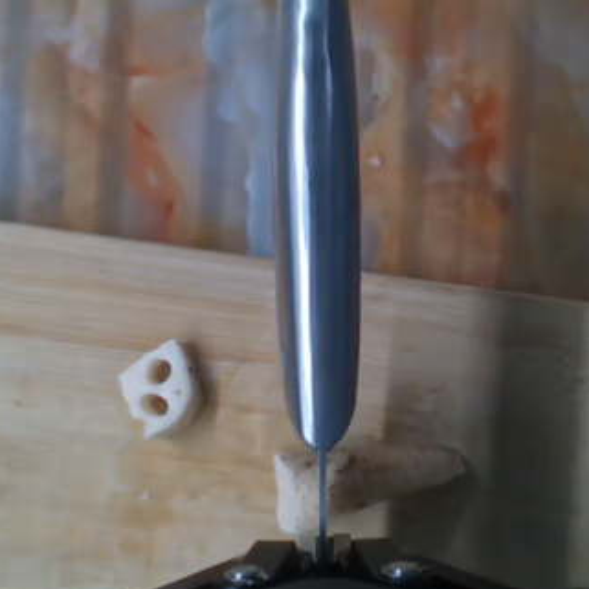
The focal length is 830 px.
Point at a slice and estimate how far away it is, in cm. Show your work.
Location: (160, 389)
Edge pixels: (146, 353), (180, 429)
Apparent span = √((180 − 146)² + (429 − 353)²) = 83 px
Real span ≈ 3.0 cm
Distance from the camera = focal length × real span ÷ apparent span = 830 × 3.0 ÷ 83 = 30.0 cm
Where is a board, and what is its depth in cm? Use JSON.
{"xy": [4, 479], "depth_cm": 30.5}
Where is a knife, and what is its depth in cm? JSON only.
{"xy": [318, 239], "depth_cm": 16.0}
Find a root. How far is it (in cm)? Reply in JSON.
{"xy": [367, 481], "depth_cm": 29.9}
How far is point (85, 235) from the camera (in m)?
0.310
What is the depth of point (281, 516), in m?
0.301
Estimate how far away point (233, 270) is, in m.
0.311
